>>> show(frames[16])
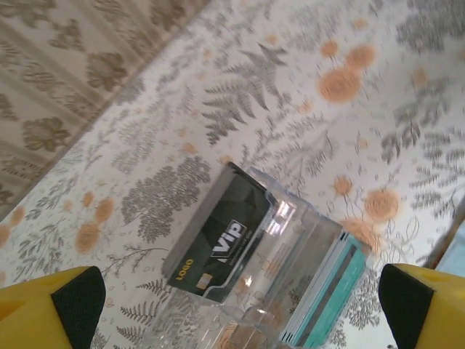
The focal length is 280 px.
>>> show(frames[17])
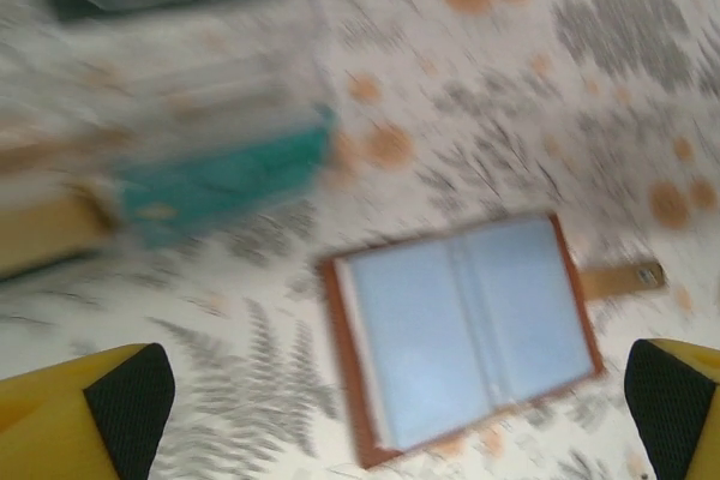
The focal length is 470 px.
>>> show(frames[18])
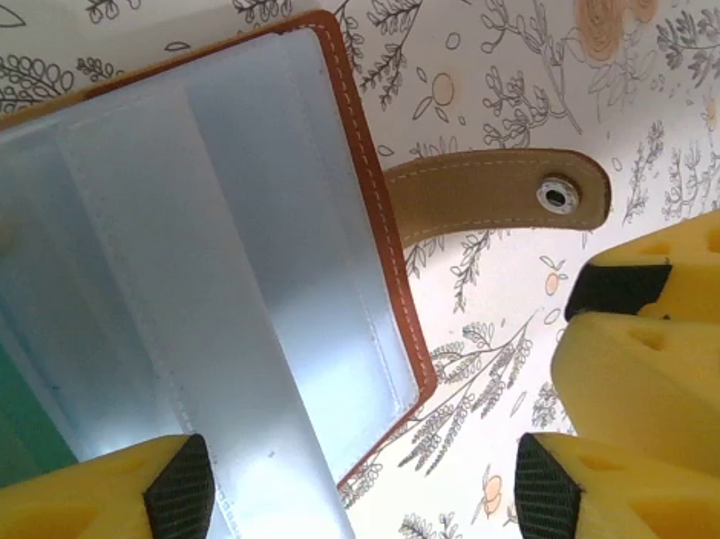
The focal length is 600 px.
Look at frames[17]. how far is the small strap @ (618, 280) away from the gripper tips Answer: 10.2 inches.
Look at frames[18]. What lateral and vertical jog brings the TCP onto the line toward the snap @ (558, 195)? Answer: Right by 1.7 inches; up by 0.9 inches.
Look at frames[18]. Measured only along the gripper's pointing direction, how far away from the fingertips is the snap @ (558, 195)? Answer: 2.1 inches.
